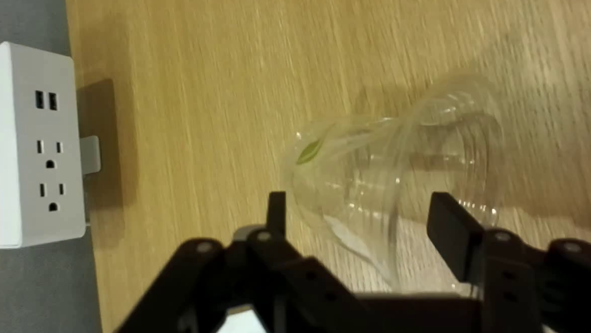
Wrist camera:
The z-distance from the camera to the surface at column 486, row 158 is 181 millimetres.
The camera sees the surface at column 284, row 36 at a depth of 243 millimetres.
A string stretched from the surface at column 486, row 158 to the surface at column 260, row 181 would measure 137 millimetres.
